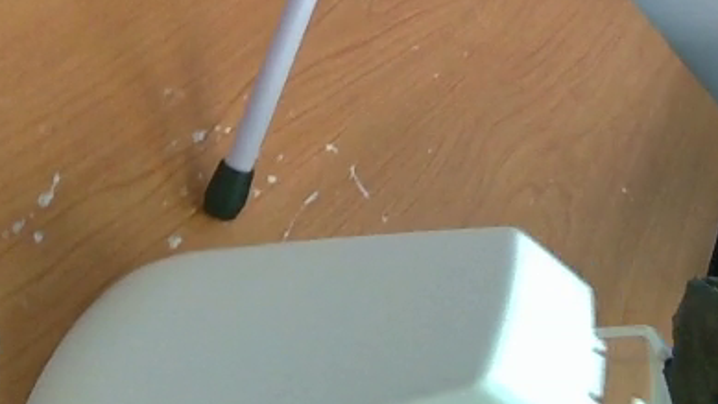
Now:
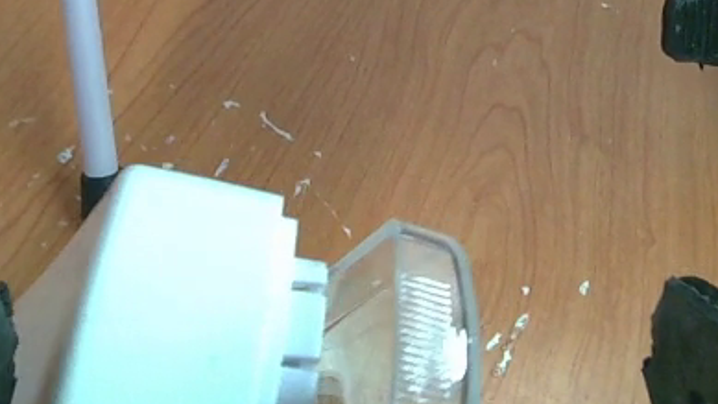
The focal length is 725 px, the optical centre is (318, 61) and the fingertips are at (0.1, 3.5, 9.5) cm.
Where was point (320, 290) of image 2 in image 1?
[604, 355]
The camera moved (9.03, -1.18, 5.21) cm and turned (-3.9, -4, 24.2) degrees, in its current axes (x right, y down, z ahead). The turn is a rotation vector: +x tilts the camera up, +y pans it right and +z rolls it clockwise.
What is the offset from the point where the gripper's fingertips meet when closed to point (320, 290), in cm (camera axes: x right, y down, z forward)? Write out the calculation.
Same point in image 1: (604, 355)
Lens distortion: small
Corrected for the turn = (604, 355) rotated by (3.9, 4, -24.2) degrees = (745, 155)
Shift in x = 745 - 320 = 425 px
Pixels from centre = 745 - 318 = 427 px
Depth = (focal length * move right - pixels from centre * move ahead) / shift = (725 * 9.03 - 427 * 5.21) / 425 = (6546.75 - 2224.67) / 425 = 4322.08 / 425 = 10.2 cm
Right of the camera = (x - centre x) * depth / focal length = (320 - 318) * 10.2 / 725 = 0.0 cm
Down from the camera = (y - centre y) * depth / focal length = (290 - 61) * 10.2 / 725 = 3.2 cm
From the fingertips = (right, down, depth) - fingertips = (0.0, 3.2, 10.2) - (0.1, 3.5, 9.5) = (-0.1, -0.3, 0.7) cm
Between the fingers? maybe
